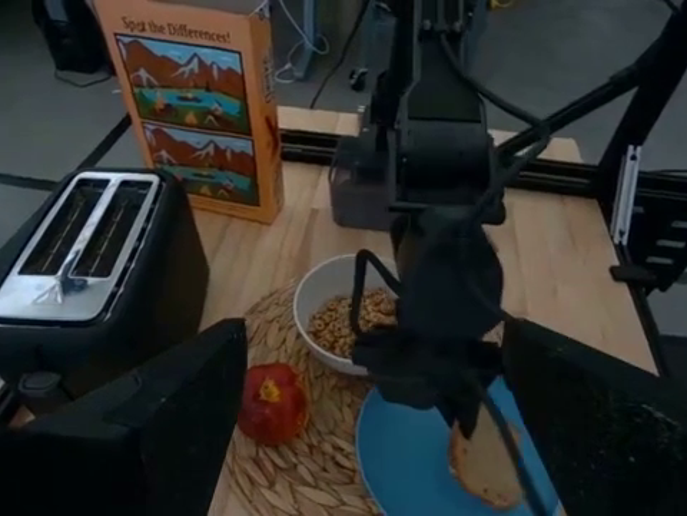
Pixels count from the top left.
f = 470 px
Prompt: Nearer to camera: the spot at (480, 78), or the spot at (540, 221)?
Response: the spot at (540, 221)

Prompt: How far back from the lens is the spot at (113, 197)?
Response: roughly 0.48 m

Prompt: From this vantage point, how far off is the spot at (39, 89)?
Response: roughly 2.68 m

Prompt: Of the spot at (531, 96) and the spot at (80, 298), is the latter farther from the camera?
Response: no

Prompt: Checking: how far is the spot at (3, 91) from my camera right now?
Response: roughly 2.66 m

